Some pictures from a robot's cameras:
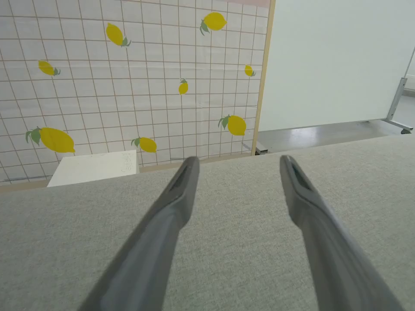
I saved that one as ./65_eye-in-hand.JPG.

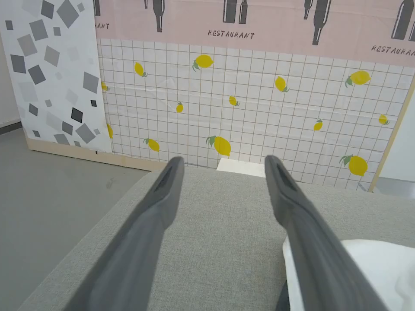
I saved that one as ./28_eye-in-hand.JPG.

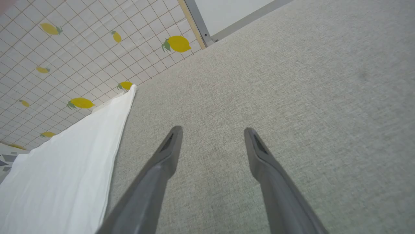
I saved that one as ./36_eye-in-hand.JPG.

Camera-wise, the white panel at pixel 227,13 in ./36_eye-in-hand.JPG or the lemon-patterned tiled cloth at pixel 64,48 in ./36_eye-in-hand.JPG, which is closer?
lemon-patterned tiled cloth
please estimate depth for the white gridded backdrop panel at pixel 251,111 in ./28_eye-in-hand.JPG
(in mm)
871
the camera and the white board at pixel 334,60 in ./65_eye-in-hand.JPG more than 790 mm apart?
Yes
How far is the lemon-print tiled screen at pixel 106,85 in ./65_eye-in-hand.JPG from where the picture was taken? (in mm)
630
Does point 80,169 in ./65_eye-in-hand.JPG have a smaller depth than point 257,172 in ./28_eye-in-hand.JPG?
Yes
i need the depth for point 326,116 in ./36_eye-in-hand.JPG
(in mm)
117
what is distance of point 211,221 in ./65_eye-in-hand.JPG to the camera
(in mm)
199
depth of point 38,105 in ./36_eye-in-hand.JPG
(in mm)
745
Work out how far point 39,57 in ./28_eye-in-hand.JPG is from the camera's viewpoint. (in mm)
958
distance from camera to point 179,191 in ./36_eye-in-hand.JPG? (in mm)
126
